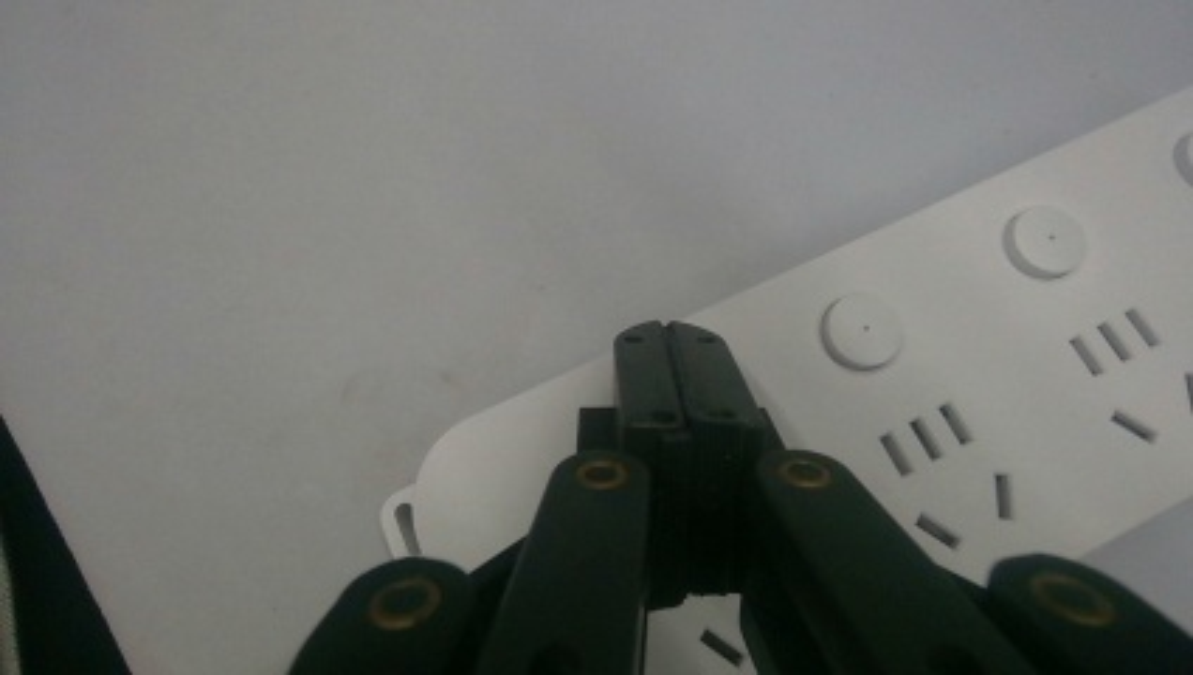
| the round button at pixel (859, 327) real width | 1.4 cm |
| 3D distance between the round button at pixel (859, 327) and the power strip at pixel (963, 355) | 2.0 cm |
